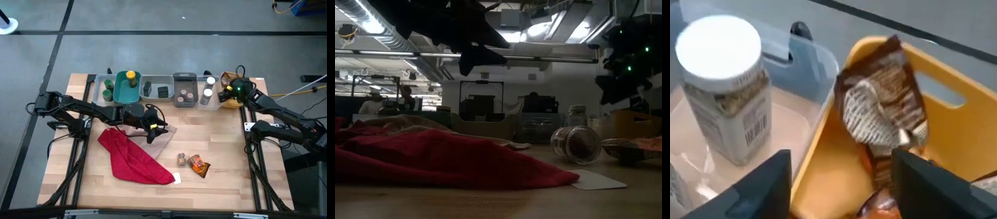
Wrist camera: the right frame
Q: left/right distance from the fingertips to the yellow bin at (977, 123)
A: 0.110 m right
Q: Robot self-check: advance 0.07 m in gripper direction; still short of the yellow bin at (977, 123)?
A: yes
